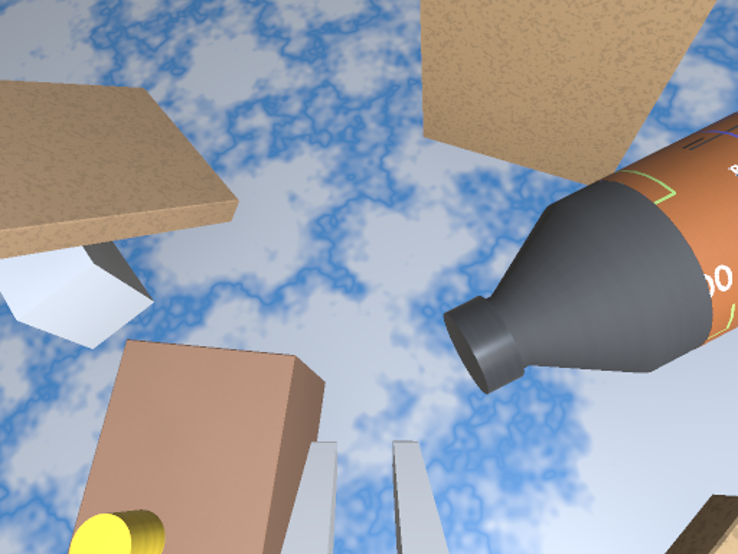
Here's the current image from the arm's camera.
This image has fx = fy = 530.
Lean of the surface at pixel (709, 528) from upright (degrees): 0
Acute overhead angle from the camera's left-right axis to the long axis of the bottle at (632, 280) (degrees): 26
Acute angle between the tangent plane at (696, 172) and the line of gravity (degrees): 68
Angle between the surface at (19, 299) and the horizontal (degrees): 0
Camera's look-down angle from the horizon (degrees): 68
